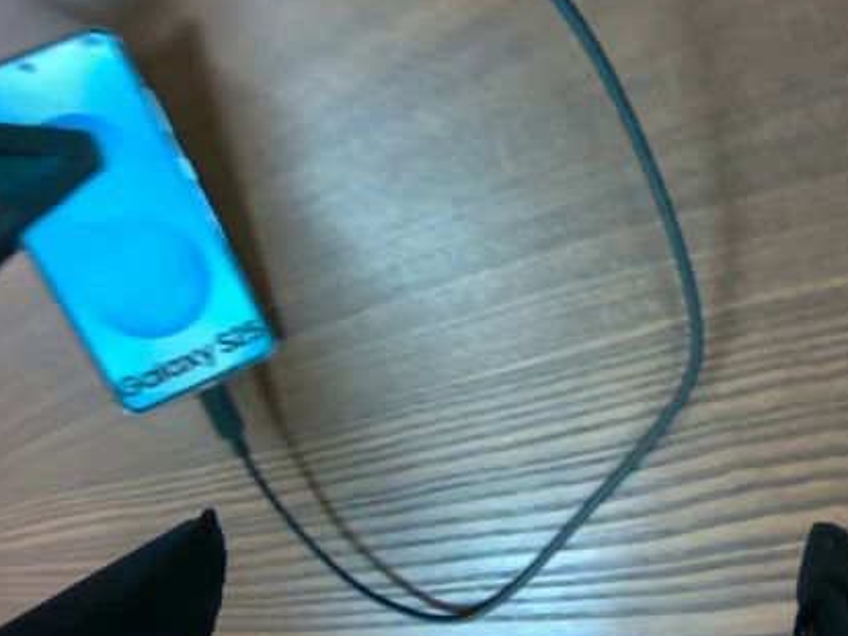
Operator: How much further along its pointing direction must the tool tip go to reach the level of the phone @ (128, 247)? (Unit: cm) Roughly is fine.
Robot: 18
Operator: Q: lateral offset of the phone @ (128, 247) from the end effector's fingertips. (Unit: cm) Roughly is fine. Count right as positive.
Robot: -16
